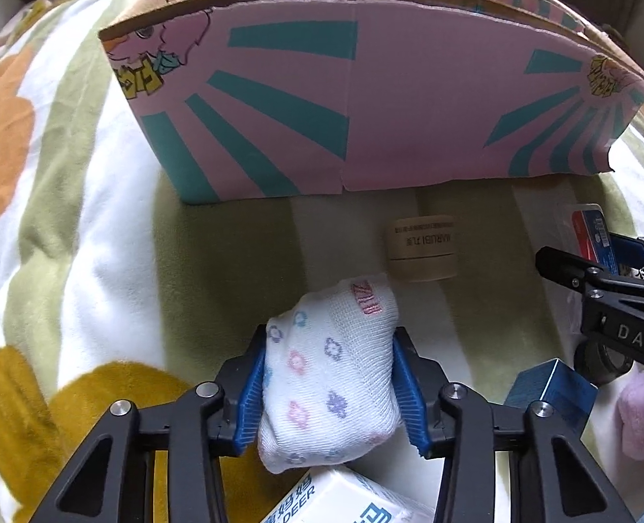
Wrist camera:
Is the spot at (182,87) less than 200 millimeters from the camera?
Yep
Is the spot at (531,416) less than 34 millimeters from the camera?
Nope
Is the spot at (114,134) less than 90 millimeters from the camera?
Nope
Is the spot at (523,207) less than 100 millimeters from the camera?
Nope
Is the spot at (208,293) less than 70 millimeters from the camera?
Nope
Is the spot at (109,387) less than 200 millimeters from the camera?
Yep
